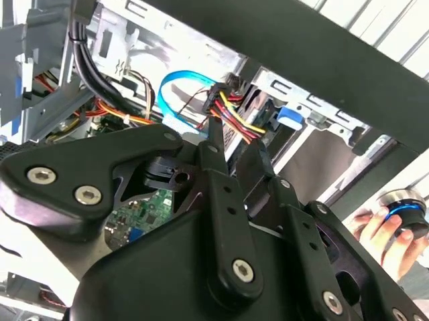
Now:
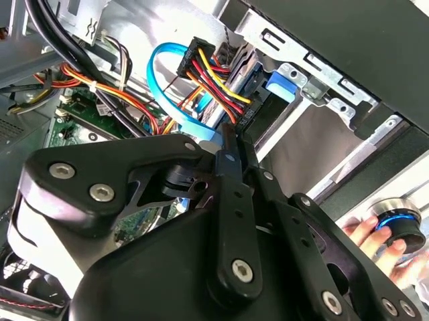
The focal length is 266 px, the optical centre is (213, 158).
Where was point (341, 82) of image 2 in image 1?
[338, 114]
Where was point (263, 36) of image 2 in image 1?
[273, 85]
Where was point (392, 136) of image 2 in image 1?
[383, 151]
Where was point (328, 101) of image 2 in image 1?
[329, 125]
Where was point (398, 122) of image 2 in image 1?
[387, 139]
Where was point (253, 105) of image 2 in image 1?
[267, 134]
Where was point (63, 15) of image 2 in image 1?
[95, 58]
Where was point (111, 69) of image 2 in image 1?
[134, 95]
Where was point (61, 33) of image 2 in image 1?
[101, 81]
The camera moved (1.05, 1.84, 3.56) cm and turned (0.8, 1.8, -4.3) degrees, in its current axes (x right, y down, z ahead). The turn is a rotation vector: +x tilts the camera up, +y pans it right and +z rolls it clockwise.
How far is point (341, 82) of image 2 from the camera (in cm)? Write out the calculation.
In image 1: (338, 114)
Lens distortion: small
Without the rotation = (338, 114) rotated by (-0.8, -1.8, 4.3) degrees = (330, 127)
Parallax in y = 127 − 82 = 45 px
Pixels from centre = 127 − 158 = -31 px
Depth = (focal length × move down − pixels from centre × move ahead) / parallax = (266 × 1.84 − (-31) × 3.56) / 45 = (489.44 − (-110.36)) / 45 = 599.8 / 45 = 13.3 cm
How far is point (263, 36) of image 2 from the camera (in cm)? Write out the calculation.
In image 1: (273, 85)
Lens distortion: small
Without the rotation = (273, 85) rotated by (-0.8, -1.8, 4.3) degrees = (269, 94)
Parallax in y = 94 − 36 = 58 px
Pixels from centre = 94 − 158 = -64 px
Depth = (focal length × move down − pixels from centre × move ahead) / parallax = (266 × 1.84 − (-64) × 3.56) / 58 = (489.44 − (-227.84)) / 58 = 717.28 / 58 = 12.4 cm
